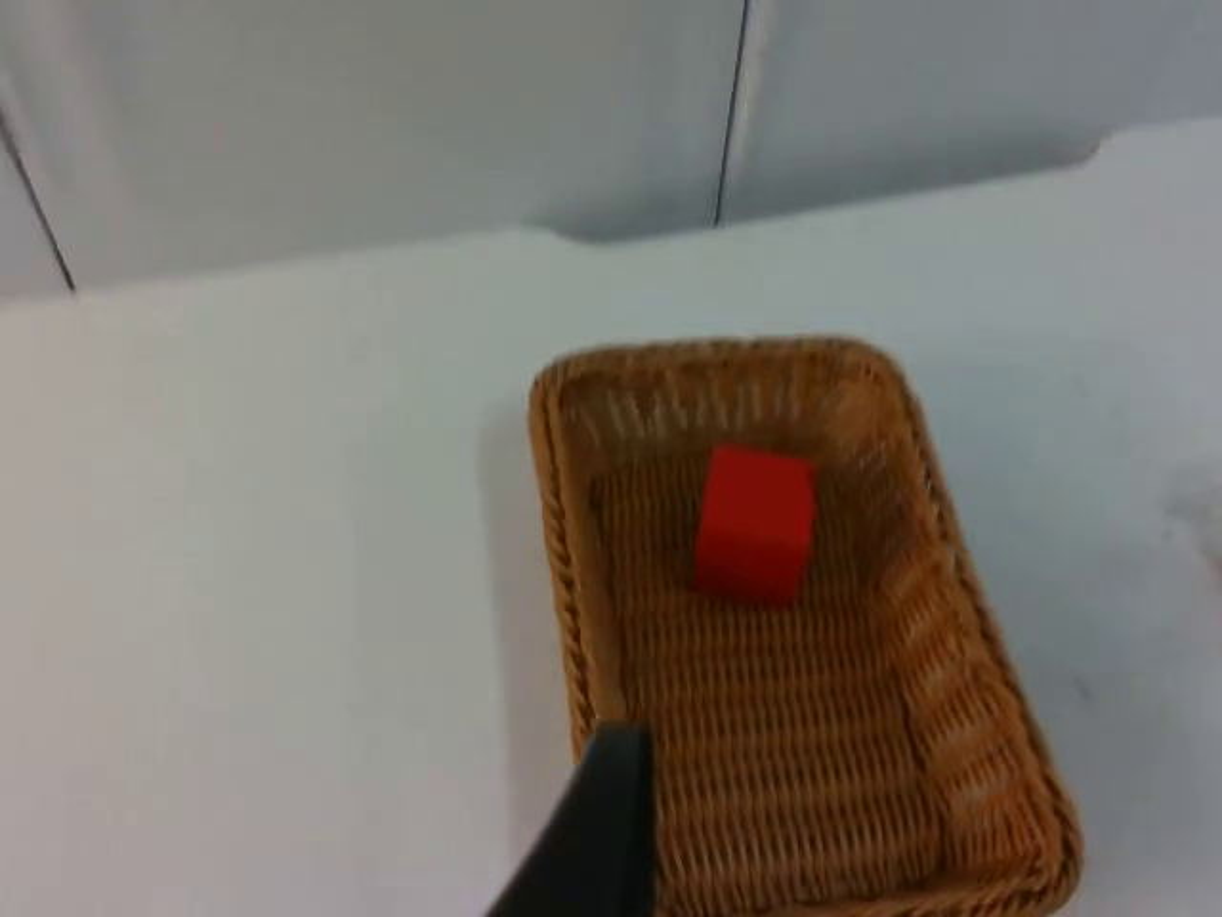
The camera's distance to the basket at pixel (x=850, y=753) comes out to 50.9 centimeters.
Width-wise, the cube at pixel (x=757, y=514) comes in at 4.9 centimeters.
